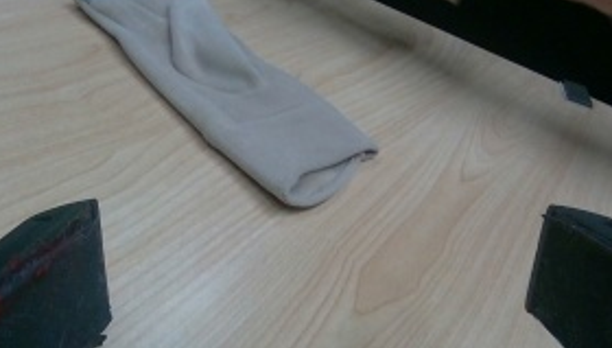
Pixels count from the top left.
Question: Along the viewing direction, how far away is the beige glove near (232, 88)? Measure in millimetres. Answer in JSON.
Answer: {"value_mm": 286}

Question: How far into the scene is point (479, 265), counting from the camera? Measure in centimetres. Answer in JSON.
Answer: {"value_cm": 22.1}

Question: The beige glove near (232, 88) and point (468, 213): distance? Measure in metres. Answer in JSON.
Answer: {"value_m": 0.151}

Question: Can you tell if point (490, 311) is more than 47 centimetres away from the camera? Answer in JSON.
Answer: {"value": false}

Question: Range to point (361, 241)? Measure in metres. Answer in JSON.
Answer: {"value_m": 0.213}

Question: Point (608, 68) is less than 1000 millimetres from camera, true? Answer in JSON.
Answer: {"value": true}

